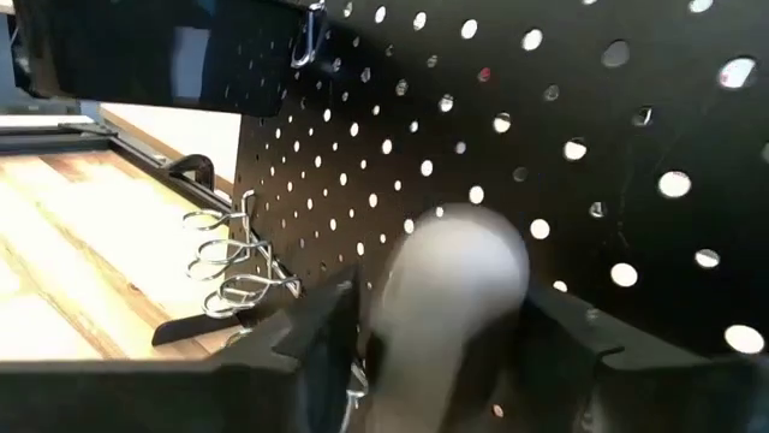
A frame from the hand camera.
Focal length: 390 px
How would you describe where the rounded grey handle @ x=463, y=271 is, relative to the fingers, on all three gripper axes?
0.5 cm to the right, 1.9 cm up, 3.0 cm back.
